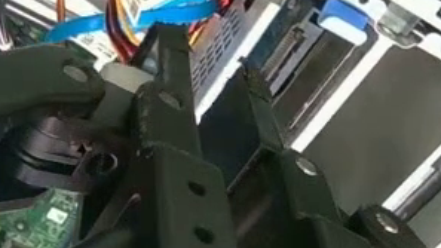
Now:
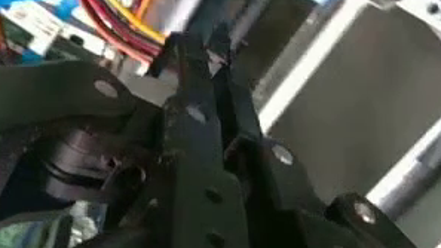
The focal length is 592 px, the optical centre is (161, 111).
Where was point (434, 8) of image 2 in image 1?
out of view
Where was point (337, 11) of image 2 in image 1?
[369, 50]
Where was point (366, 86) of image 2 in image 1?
[384, 103]
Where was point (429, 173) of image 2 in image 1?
[439, 176]
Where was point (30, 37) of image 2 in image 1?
[92, 58]
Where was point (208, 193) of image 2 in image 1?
on the gripper
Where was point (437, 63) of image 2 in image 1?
out of view
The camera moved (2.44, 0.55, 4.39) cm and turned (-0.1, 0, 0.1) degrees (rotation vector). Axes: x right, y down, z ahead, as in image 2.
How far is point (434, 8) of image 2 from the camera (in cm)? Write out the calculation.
In image 1: out of view, so can't triangulate
Depth ≈ 15.7 cm
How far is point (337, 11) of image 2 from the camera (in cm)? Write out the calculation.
In image 1: (369, 50)
Lens distortion: small
Without the rotation = (369, 50) rotated by (0.1, 0, -0.1) degrees = (369, 49)
Parallax in y = 49 − 11 = 38 px
Pixels from centre = 49 − 111 = -62 px
Depth = (focal length × move down − pixels from centre × move ahead) ÷ parallax = (592 × 0.55 − (-62) × 4.39) ÷ 38 = (325.6 − (-272.18)) ÷ 38 = 597.78 ÷ 38 = 15.7 cm
